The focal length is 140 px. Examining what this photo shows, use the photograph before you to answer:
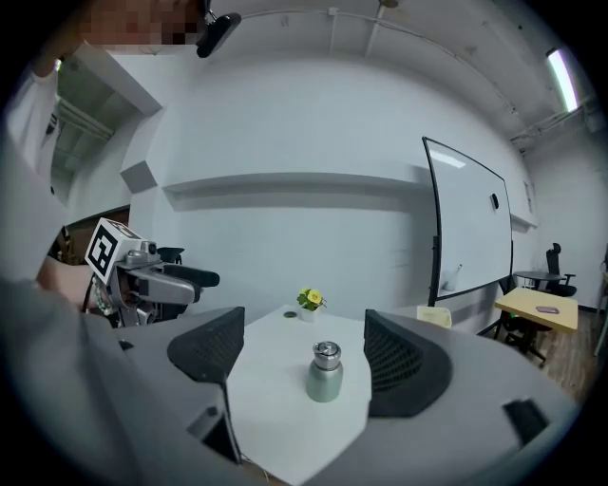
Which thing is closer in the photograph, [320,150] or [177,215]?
[320,150]

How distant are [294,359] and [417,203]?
116.1cm

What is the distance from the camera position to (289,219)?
859 millimetres

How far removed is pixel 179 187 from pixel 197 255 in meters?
0.489

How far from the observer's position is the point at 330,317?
61.6cm

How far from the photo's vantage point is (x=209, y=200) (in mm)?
852

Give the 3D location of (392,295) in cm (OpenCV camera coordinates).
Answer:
(60.0, 37.9, 86.1)

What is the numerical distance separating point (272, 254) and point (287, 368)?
2.043 ft

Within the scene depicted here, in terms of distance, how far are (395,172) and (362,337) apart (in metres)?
0.868

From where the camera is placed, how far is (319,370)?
223mm

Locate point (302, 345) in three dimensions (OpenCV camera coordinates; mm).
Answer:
(-9, 354, 423)

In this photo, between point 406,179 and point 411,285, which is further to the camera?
point 411,285

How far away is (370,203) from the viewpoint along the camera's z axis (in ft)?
2.844

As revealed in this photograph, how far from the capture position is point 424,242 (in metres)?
0.858

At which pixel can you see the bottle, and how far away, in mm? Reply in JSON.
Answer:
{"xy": [323, 373], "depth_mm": 218}

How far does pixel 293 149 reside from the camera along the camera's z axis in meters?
0.712

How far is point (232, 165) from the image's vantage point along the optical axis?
2.312 feet
